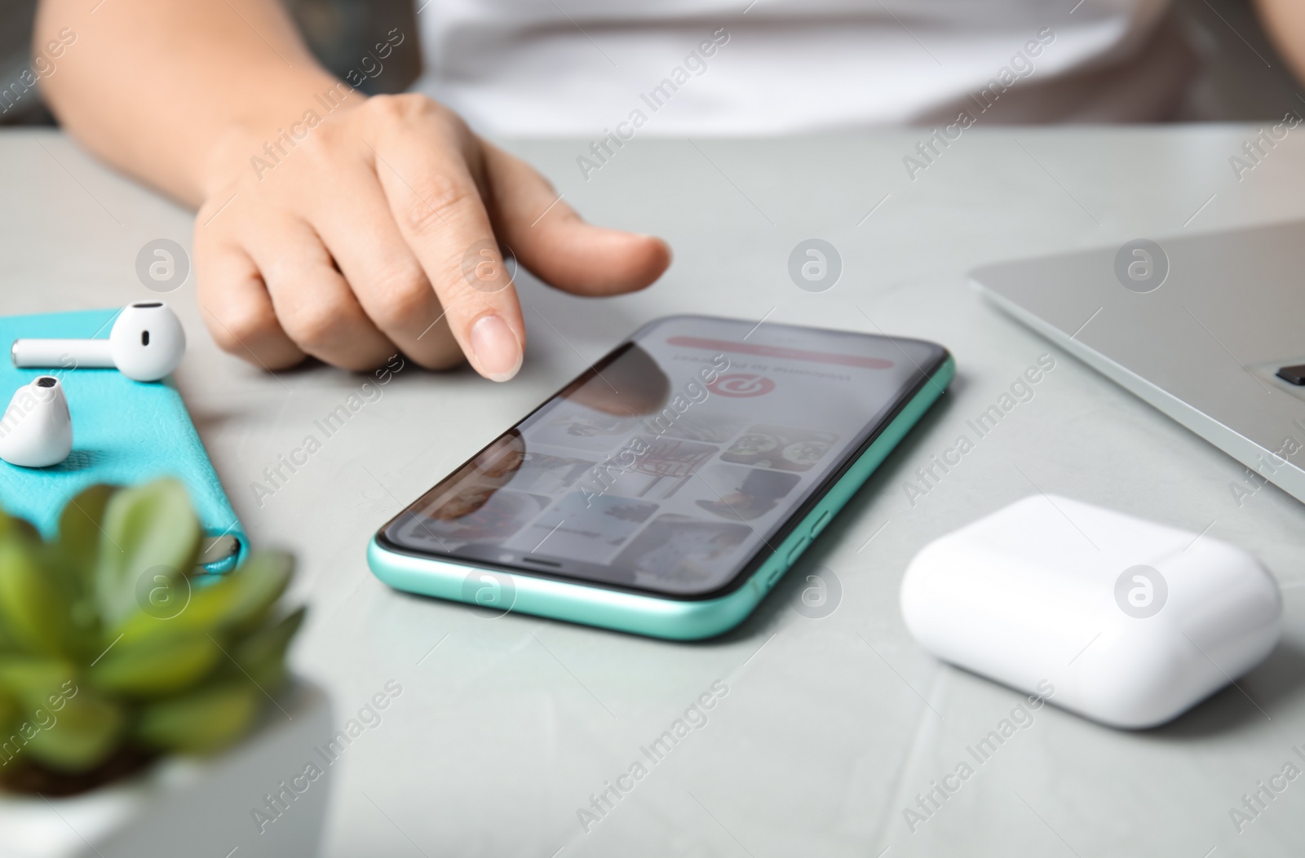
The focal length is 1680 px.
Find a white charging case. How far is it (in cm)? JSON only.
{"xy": [1093, 609], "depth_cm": 27.8}
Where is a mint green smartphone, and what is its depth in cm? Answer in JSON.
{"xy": [670, 477], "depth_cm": 33.6}
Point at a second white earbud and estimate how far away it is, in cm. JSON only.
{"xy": [123, 347], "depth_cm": 38.8}
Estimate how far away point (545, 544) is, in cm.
31.4
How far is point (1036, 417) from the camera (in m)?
0.374
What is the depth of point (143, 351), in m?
0.389
